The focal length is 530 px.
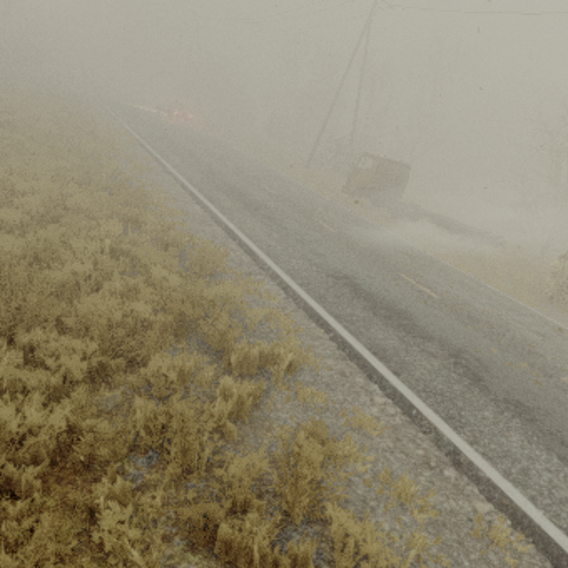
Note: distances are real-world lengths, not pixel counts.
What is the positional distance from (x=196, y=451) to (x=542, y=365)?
7.10 meters

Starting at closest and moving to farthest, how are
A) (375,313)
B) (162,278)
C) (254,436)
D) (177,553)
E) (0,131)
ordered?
1. (177,553)
2. (254,436)
3. (162,278)
4. (375,313)
5. (0,131)

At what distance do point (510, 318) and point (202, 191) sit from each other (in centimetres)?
1040

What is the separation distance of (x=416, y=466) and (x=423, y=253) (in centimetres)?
1212

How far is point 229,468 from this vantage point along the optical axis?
4.76 metres

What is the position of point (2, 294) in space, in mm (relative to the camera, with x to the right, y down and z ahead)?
(-3388, 106, 6680)

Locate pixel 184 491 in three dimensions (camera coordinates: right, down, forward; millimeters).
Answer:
(-880, 1850, 5013)

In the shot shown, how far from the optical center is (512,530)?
5.50 m

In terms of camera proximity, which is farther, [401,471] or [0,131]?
[0,131]

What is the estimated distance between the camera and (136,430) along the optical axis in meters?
5.33

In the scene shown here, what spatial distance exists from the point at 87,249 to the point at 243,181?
503 inches

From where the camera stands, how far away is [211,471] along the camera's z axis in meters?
5.31

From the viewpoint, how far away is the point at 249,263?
1193 centimetres

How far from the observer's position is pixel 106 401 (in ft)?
20.1

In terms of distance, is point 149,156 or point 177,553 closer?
point 177,553

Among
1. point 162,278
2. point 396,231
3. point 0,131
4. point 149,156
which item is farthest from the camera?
point 149,156

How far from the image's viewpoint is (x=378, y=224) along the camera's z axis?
21732 mm

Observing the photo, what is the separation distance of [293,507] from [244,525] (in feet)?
2.46

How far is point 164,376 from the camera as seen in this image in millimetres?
6286

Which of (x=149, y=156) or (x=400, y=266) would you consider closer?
(x=400, y=266)

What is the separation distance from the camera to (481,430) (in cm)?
698

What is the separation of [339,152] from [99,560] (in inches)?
1332
